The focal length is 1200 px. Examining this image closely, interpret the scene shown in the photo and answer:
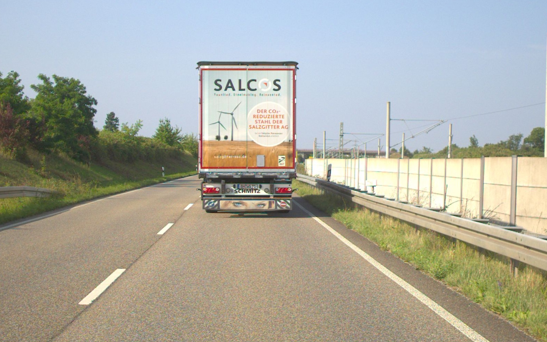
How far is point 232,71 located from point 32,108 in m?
39.5

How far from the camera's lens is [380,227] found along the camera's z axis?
24748 millimetres

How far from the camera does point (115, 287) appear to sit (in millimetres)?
14353

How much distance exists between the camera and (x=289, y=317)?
11685 millimetres

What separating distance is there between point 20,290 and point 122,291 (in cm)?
127

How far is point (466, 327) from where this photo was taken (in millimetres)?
10906

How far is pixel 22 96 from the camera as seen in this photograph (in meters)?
64.5

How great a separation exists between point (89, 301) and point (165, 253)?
22.5 ft

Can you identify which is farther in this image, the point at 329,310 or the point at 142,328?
the point at 329,310

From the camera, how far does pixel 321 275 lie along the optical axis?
1591 centimetres

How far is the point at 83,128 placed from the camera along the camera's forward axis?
73.2 metres

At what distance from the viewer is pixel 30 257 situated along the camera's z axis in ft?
61.1

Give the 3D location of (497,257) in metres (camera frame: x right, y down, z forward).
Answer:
(3.08, 1.18, 16.46)

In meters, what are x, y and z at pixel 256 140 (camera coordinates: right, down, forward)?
(-0.43, -0.77, 30.24)

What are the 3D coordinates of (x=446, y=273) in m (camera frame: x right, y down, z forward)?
(2.18, 1.28, 15.16)

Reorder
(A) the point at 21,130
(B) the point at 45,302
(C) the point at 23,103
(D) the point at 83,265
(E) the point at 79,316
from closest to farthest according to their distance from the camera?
(E) the point at 79,316 → (B) the point at 45,302 → (D) the point at 83,265 → (A) the point at 21,130 → (C) the point at 23,103

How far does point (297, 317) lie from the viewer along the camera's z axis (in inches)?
460

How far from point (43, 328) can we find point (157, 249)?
966 centimetres

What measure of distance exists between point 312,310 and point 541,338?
2.78 m

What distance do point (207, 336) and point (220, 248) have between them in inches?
415

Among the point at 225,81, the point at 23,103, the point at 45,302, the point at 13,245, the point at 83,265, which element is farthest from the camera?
the point at 23,103

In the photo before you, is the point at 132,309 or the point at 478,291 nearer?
the point at 132,309

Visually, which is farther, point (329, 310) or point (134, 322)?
point (329, 310)
